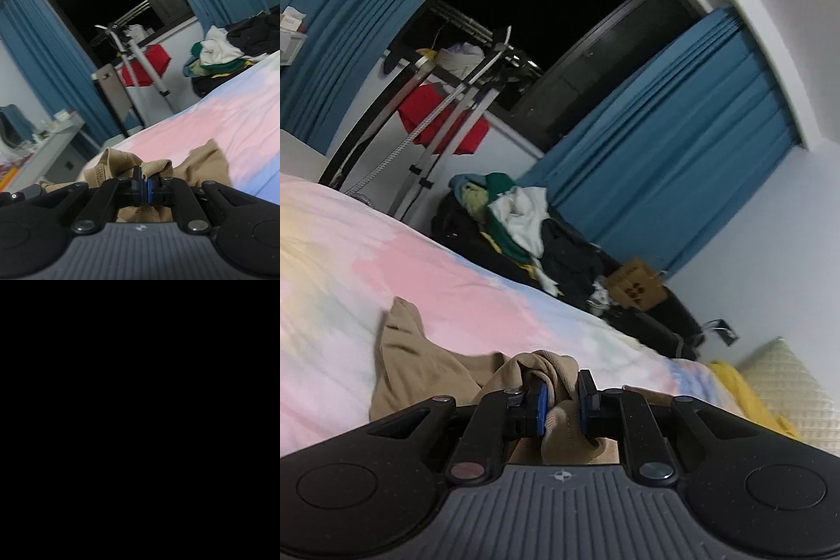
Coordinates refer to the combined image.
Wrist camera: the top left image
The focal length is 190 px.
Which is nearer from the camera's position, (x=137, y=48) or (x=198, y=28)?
(x=137, y=48)

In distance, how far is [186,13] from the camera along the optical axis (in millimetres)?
1392

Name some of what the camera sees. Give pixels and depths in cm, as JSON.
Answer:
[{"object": "cluttered desk", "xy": [45, 144], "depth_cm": 147.0}]

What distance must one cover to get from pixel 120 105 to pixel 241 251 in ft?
3.908

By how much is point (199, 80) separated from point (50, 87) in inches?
60.33

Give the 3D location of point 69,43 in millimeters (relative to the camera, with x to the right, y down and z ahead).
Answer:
(-679, -909, 1588)

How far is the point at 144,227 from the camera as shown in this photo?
2.33 inches

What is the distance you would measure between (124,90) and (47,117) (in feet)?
3.860

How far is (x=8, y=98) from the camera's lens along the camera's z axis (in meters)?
1.620

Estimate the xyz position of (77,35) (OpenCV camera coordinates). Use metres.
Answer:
(-0.665, -1.075, 1.727)

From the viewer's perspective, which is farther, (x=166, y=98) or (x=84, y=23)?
(x=84, y=23)

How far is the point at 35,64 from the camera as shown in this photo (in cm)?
176.5

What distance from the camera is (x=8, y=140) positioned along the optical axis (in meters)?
1.479

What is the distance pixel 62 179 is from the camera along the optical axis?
1.884m

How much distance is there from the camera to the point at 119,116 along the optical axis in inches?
44.83

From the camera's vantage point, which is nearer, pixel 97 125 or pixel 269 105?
pixel 269 105

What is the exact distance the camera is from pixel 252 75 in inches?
19.92

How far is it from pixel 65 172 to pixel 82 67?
110.7 centimetres
